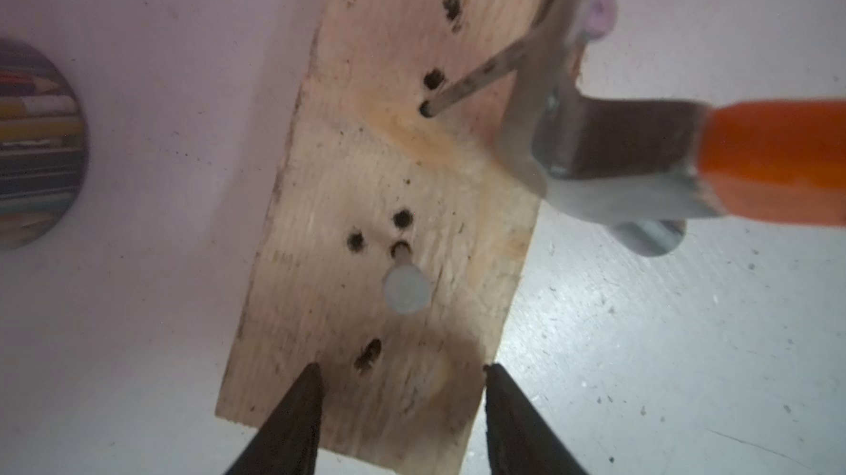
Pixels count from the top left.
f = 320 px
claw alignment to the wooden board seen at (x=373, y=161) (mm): left: 9, up: 55
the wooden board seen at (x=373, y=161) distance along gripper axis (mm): 29
